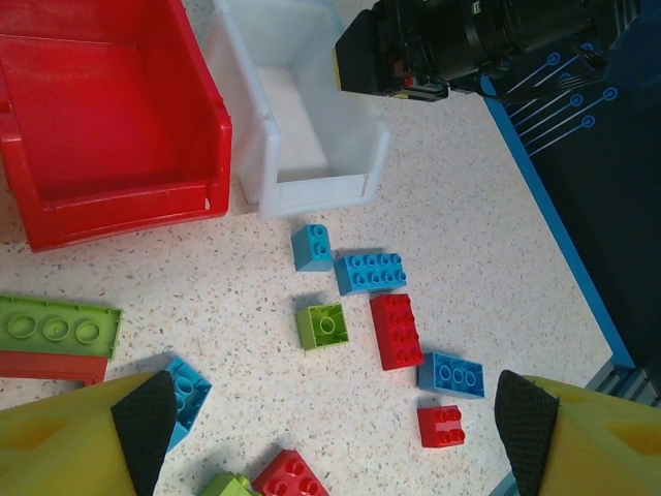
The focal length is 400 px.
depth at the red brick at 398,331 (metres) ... 0.348
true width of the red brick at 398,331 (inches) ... 1.4
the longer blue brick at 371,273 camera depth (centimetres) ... 35.5
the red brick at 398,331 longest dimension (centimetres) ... 6.3
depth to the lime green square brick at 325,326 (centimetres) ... 31.8
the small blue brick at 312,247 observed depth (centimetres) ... 32.1
